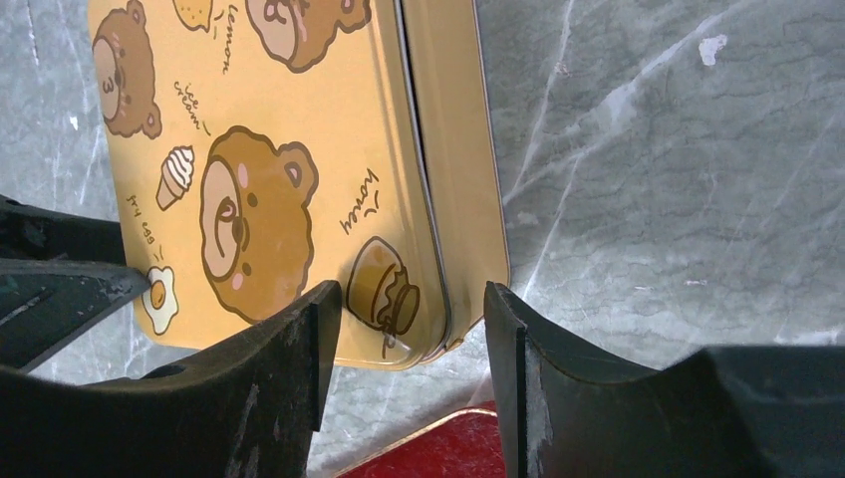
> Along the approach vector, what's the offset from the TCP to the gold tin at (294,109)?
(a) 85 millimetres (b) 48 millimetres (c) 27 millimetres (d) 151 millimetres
b
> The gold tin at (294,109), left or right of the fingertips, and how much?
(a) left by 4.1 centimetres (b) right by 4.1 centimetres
a
